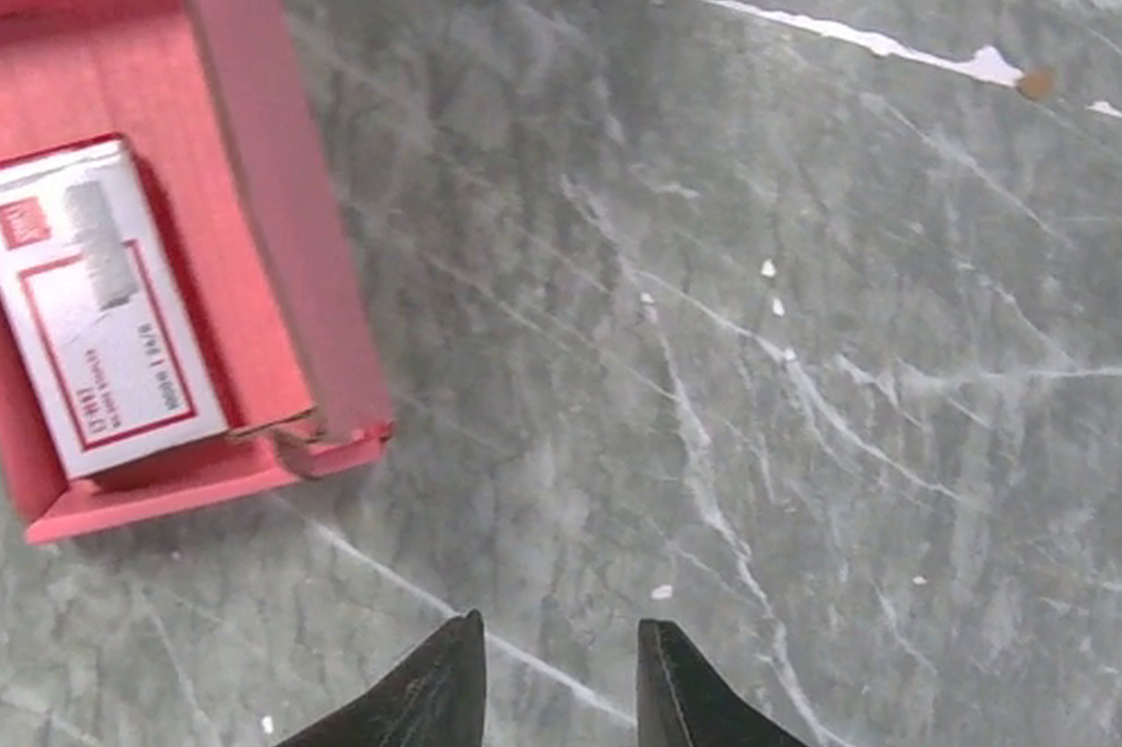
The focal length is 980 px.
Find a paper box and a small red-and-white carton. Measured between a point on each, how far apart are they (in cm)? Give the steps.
Paper box: pixel (32, 69), depth ≈ 23.4 cm
Small red-and-white carton: pixel (57, 204), depth ≈ 22.1 cm
Gap in the image plane ≈ 3.9 cm
Depth gap = 23.4 - 22.1 = 1.3 cm
Straight-line distance = √(gap in the image plane² + depth gap²) = √(3.9² + 1.3²) = 4.1 cm
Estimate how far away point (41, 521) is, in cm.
21.8
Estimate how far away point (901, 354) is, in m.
0.279
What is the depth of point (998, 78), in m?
0.283
